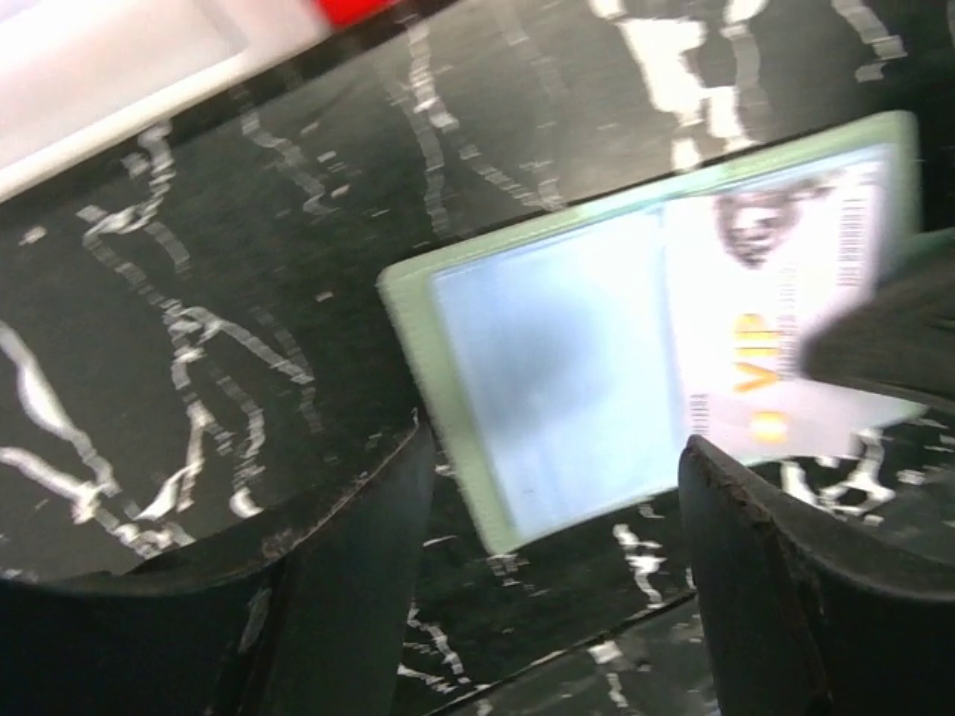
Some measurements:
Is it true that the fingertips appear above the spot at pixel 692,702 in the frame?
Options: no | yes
yes
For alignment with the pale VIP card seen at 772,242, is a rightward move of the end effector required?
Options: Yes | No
Yes
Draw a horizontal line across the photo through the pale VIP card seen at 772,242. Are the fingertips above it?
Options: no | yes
no
